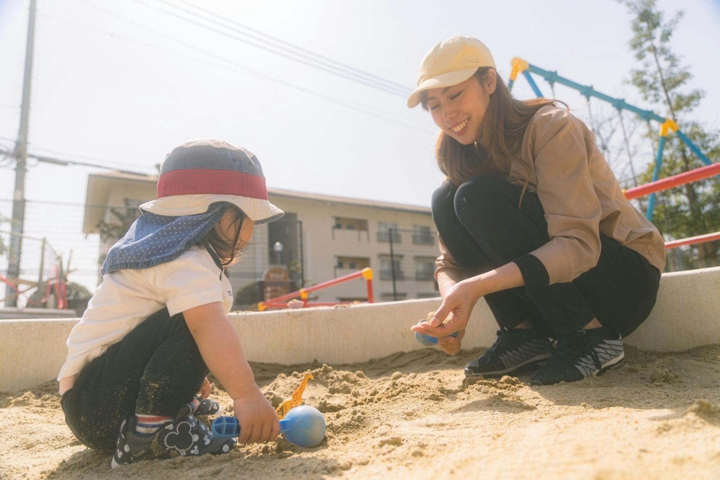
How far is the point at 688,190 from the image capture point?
7898 millimetres

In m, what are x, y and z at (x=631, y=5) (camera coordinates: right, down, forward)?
(4.61, -3.98, 8.19)

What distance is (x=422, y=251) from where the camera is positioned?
62.7ft

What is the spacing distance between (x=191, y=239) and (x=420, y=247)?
18217 millimetres

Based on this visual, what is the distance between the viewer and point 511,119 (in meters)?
1.64

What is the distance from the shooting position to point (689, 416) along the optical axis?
30.1 inches

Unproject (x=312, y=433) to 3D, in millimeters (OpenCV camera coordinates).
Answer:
(-109, 448, 1116)

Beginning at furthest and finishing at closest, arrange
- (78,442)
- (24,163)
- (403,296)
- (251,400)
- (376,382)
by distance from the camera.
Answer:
(403,296) > (24,163) > (376,382) > (78,442) > (251,400)

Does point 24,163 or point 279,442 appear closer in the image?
point 279,442

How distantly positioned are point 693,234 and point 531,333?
27.2 feet

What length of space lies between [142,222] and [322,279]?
613 inches

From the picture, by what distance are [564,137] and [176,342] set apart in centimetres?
125

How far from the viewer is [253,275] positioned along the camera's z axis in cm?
1234

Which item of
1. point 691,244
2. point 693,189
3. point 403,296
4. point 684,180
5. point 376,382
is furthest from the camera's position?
point 403,296

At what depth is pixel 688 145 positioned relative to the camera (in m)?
3.97

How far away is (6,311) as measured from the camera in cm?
539

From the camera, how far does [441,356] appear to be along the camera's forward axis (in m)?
2.27

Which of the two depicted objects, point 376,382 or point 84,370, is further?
point 376,382

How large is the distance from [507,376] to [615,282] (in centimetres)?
46

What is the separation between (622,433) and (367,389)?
1.11m

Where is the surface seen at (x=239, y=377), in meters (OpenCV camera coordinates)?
(-0.26, 0.29, 1.03)

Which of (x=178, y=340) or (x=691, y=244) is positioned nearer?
(x=178, y=340)

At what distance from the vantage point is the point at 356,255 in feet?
58.2
